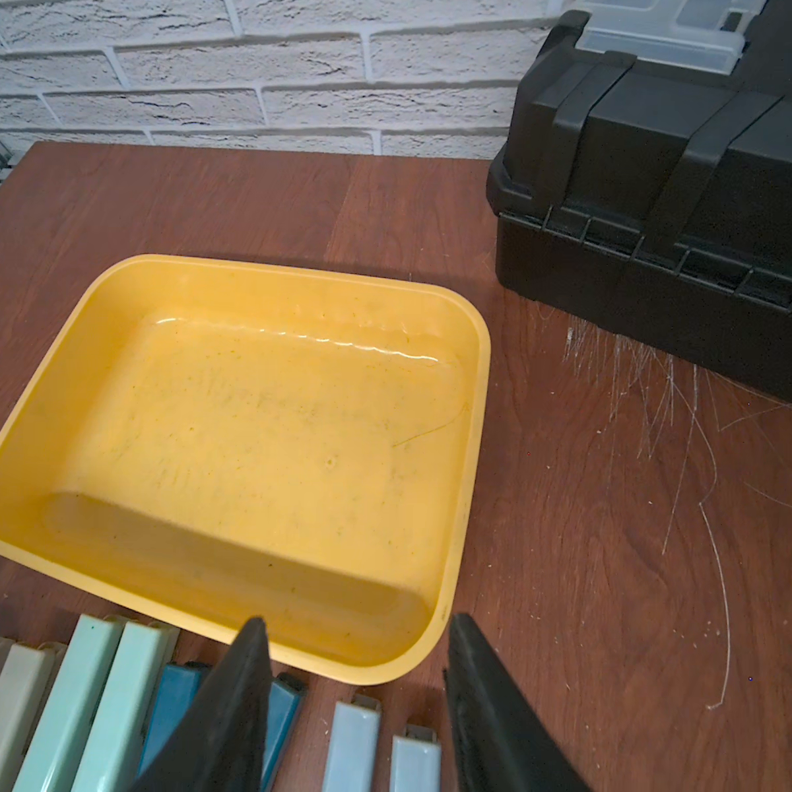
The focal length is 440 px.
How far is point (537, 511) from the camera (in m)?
0.322
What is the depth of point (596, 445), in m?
0.335
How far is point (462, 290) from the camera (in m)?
0.415
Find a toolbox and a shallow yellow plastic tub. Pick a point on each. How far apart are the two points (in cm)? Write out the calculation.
Toolbox: at (754, 188), depth: about 22.5 cm
Shallow yellow plastic tub: at (226, 468), depth: about 36.8 cm
Offset in the image plane: about 35.0 cm
Depth offset = 36.8 - 22.5 = 14.3 cm
Distance = sqrt(offset in the image plane^2 + depth offset^2) = sqrt(35.0^2 + 14.3^2) = 37.8 cm
